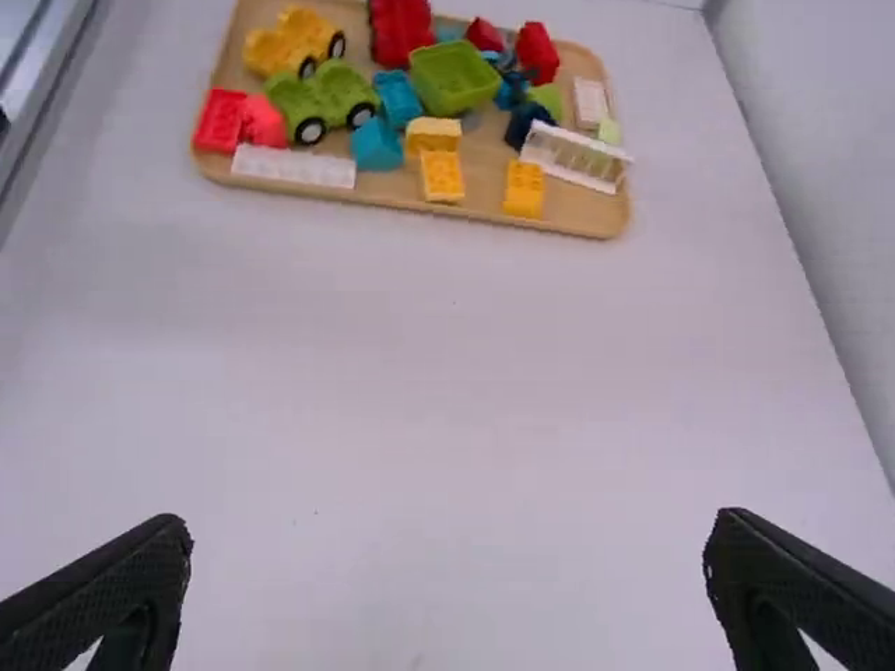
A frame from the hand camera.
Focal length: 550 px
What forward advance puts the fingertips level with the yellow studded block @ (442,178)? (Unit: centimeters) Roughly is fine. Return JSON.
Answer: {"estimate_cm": 39}
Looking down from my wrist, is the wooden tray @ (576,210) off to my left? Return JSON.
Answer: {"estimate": false}
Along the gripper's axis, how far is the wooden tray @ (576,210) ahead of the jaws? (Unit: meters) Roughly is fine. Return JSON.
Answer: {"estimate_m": 0.43}
